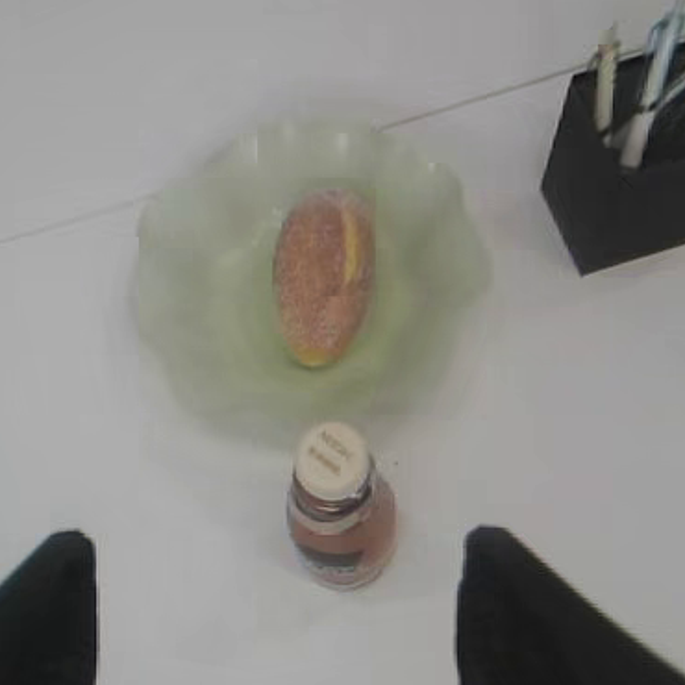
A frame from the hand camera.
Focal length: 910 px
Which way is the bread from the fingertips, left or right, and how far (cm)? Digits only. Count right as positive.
3.4

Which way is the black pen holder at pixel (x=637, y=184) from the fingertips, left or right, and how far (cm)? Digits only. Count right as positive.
19.9

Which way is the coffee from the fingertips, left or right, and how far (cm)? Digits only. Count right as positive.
3.4

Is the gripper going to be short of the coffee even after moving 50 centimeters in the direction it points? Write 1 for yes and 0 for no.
0

